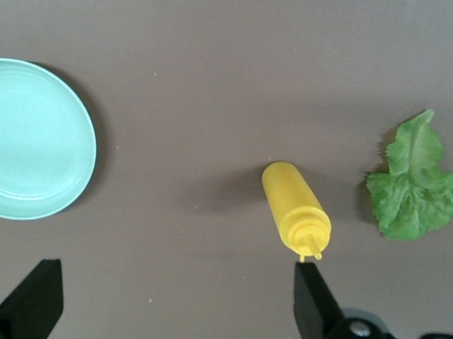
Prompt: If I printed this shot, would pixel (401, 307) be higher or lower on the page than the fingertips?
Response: Lower

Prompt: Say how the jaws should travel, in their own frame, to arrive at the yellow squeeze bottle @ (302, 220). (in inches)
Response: Right: 3.8 inches, then down: 1.8 inches, then forward: 7.3 inches

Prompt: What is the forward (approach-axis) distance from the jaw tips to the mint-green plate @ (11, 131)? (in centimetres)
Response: 32.2 centimetres

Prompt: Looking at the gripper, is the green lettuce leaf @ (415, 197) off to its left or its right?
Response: Right

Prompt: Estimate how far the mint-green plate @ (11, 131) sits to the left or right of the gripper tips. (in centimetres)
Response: Left: 22.5 centimetres

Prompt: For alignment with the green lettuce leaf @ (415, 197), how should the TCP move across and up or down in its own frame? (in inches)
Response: Right: 10.7 inches, then down: 2.6 inches

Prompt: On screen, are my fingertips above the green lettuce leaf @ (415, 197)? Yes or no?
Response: No

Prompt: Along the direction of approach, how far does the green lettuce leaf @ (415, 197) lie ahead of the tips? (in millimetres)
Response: 319 millimetres

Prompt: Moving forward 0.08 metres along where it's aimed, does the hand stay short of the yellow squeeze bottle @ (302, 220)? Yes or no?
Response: Yes

